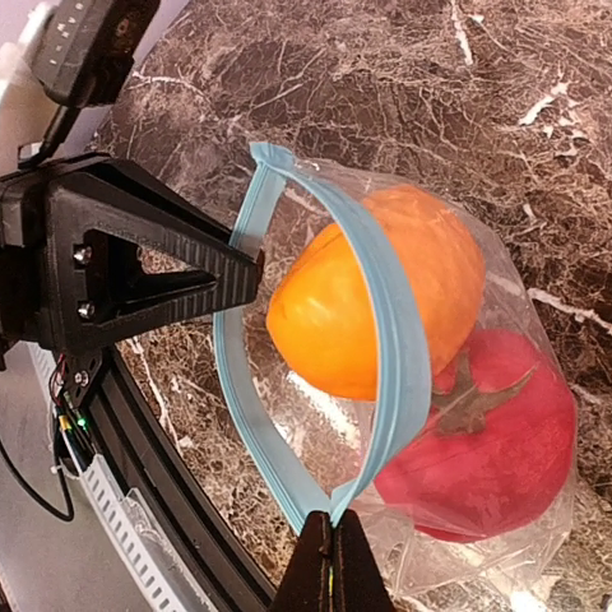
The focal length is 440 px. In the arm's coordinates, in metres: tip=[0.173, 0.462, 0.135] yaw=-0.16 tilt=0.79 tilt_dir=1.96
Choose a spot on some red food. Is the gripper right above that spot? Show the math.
Red food: pixel (468, 487)
Going straight down, the gripper lands at: (449, 459)
Error right in the image ≈ 0.021 m
Error up in the image ≈ 0.000 m
Image right, in the arm's axes = (cos(yaw), sin(yaw)) = (cos(-0.16), sin(-0.16)) = (0.987, -0.159)
Image up, in the arm's axes = (-sin(yaw), cos(yaw)) = (0.159, 0.987)
Move = error right * image right + error up * image up = 0.021 * (0.987, -0.159) + 0.000 * (0.159, 0.987) = (0.021, -0.003) m
Goal = tip + move = (0.173, 0.462) + (0.021, -0.003) = (0.194, 0.459) m
Length of the move = sqrt(0.021^2 + (-0.003)^2) = 0.021 m
Lined up (within 0.02 m)? 0.021 >= 0.02, so no
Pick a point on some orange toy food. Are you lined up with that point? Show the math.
Orange toy food: pixel (319, 318)
Going straight down, the gripper lands at: (449, 459)
Error right in the image ≈ -0.010 m
Error up in the image ≈ 0.053 m
Image right, in the arm's axes = (cos(yaw), sin(yaw)) = (cos(-0.16), sin(-0.16)) = (0.987, -0.159)
Image up, in the arm's axes = (-sin(yaw), cos(yaw)) = (0.159, 0.987)
Move = error right * image right + error up * image up = -0.010 * (0.987, -0.159) + 0.053 * (0.159, 0.987) = (-0.001, 0.054) m
Goal = tip + move = (0.173, 0.462) + (-0.001, 0.054) = (0.172, 0.516) m
Length of the move = sqrt((-0.001)^2 + 0.054^2) = 0.054 m
Lined up (within 0.02 m)? 0.054 >= 0.02, so no
